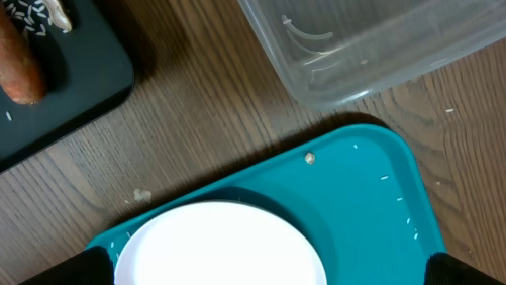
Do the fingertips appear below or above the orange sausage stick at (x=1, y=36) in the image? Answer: In the image, the fingertips are below the orange sausage stick at (x=1, y=36).
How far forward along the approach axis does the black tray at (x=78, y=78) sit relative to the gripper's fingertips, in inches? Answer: Looking down the gripper's axis, the fingertips are behind the black tray at (x=78, y=78) by 6.8 in.
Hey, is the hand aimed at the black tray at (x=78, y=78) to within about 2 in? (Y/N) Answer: N.
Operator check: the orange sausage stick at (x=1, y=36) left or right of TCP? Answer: Relative to the end effector, the orange sausage stick at (x=1, y=36) falls on the left.
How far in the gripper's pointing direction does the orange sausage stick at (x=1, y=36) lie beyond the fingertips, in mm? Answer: In the gripper's forward direction, the gap from the tips to the orange sausage stick at (x=1, y=36) measures 153 mm.
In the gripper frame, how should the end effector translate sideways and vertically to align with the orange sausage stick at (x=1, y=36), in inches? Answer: The in-plane displacement from the gripper axis to the orange sausage stick at (x=1, y=36) amounts to 6.9 in to the left and 1.8 in up.
